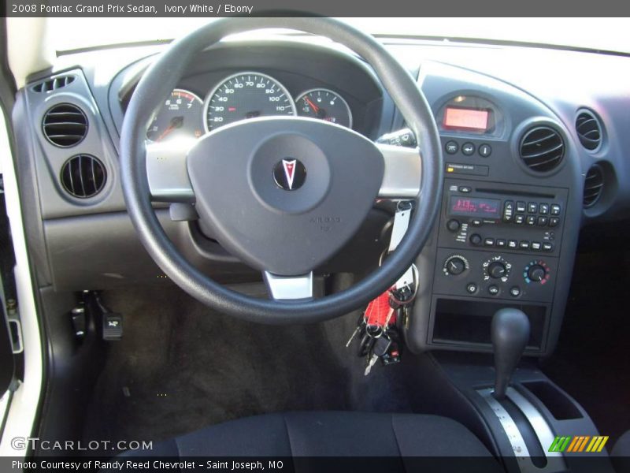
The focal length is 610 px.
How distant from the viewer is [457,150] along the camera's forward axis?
5.07 feet

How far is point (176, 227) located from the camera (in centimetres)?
150

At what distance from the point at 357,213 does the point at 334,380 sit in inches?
44.9

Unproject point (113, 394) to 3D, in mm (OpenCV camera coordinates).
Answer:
(-661, 516, 2006)

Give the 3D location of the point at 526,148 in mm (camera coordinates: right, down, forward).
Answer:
(546, -227, 1585)

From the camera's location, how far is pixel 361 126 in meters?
1.64

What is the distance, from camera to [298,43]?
1.49m

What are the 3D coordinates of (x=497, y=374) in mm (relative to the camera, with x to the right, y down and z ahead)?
(435, 328, 1464)

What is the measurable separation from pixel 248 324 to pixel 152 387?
386mm

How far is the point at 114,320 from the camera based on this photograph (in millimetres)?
1858

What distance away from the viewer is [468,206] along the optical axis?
1.57 metres

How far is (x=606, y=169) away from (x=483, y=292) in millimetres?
510

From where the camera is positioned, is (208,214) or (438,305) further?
(438,305)

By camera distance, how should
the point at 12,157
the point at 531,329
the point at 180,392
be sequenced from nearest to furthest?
1. the point at 12,157
2. the point at 531,329
3. the point at 180,392

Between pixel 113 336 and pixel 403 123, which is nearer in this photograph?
pixel 403 123

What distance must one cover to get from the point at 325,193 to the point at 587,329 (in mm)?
1458

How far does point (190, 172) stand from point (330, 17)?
1.22 feet

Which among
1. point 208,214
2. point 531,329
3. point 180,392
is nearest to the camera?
point 208,214

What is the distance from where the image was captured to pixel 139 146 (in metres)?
1.03

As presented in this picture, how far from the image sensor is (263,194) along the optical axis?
3.53 feet

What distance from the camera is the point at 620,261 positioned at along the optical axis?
2.13 meters

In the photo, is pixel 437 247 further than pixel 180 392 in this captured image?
No

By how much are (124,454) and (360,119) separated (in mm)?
992
